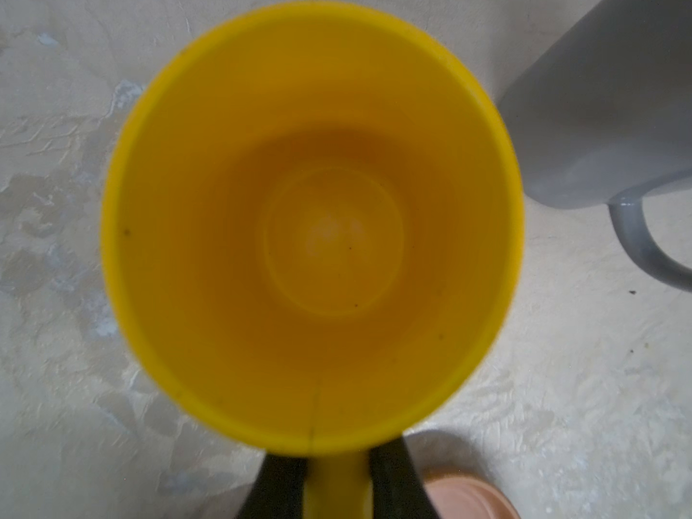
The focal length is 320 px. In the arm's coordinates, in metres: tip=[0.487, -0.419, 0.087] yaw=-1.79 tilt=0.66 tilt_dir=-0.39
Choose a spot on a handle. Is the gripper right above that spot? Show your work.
Handle: at (683, 282)
Spot straight below the gripper: (348, 406)
Error right in the picture ~ 0.133 m
Error up in the picture ~ 0.032 m
Picture right, in the arm's axes = (cos(yaw), sin(yaw)) = (cos(-1.79), sin(-1.79)) = (-0.217, -0.976)
Picture up, in the arm's axes = (-sin(yaw), cos(yaw)) = (0.976, -0.217)
Move = error right * picture right + error up * picture up = 0.133 * (-0.217, -0.976) + 0.032 * (0.976, -0.217) = (0.002, -0.137) m
Target = tip + move = (0.487, -0.419) + (0.002, -0.137) = (0.489, -0.556) m
Length of the move = sqrt(0.002**2 + (-0.137)**2) = 0.137 m
Lined up (within 0.02 m)? 0.137 >= 0.02, so no
